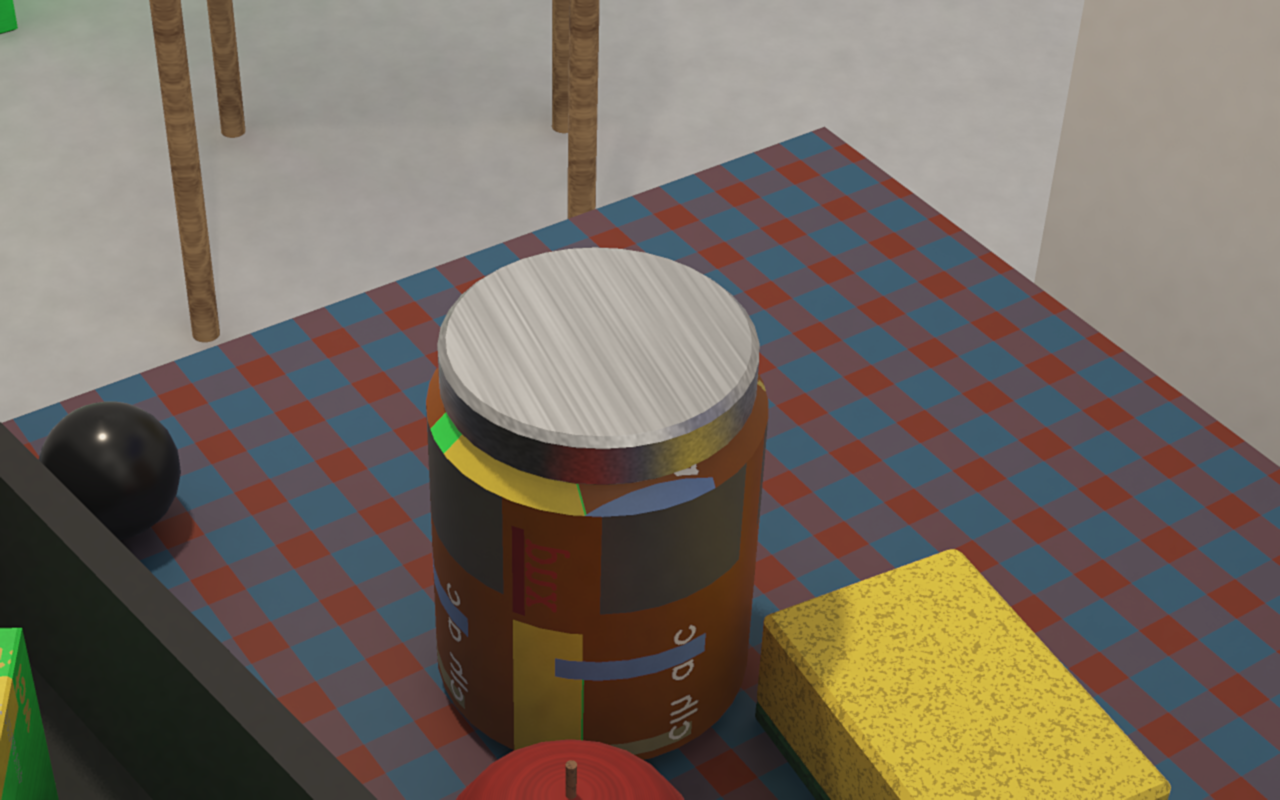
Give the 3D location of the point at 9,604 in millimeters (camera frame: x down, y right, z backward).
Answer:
(54, -168, -581)

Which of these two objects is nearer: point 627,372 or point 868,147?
point 627,372

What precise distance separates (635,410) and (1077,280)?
0.48 m

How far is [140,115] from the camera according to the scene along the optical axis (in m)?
2.53

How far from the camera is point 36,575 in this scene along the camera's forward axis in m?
0.55

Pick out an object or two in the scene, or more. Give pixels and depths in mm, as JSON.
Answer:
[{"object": "ball", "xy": [115, 464], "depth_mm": 606}]

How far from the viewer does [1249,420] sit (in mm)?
885

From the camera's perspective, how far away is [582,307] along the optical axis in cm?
53.6

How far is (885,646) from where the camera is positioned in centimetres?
55.3

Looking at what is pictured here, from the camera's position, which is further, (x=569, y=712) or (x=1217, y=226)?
(x=1217, y=226)

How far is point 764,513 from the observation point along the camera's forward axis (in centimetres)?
64.8

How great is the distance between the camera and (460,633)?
0.56m

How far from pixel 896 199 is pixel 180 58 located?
1.35 metres

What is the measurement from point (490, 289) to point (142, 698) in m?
0.13

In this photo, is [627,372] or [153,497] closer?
[627,372]

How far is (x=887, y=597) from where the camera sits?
567mm

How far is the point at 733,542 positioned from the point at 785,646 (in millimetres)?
36

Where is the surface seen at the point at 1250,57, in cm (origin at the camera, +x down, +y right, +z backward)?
(-12.8, 22.8, -81.6)
